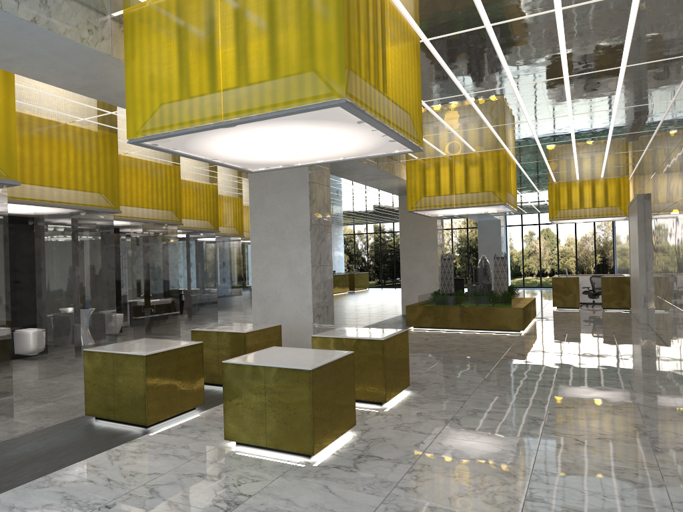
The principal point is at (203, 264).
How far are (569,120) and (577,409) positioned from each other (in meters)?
8.88

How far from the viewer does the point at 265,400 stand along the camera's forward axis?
726 cm

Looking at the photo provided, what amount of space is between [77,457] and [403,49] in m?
7.16

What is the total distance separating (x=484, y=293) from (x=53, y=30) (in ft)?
60.4

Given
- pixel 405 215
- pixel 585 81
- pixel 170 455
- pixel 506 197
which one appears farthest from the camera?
pixel 405 215

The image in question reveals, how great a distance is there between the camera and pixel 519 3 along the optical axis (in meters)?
7.75

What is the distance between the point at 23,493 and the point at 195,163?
1440 cm

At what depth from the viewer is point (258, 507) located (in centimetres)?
572

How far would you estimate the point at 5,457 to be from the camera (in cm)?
743

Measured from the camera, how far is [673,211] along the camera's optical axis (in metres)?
13.2

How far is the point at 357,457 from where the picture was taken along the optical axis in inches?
280

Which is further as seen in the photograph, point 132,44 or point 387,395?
point 387,395

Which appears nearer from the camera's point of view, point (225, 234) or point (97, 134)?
point (97, 134)

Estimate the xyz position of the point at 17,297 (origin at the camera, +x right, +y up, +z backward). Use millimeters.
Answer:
(-5123, -911, -15708)

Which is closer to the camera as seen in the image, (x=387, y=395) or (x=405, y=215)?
(x=387, y=395)

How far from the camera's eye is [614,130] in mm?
15752

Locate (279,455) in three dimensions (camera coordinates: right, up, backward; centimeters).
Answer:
(96, -243, -726)

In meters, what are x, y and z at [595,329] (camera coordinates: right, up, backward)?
(12.95, -2.14, -18.77)

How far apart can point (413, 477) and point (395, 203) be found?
1170 inches

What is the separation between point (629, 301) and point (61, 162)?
25.2 meters

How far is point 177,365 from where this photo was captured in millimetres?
9015

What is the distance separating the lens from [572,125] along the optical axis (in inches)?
602

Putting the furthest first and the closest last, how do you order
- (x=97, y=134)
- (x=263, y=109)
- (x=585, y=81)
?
(x=97, y=134) → (x=585, y=81) → (x=263, y=109)
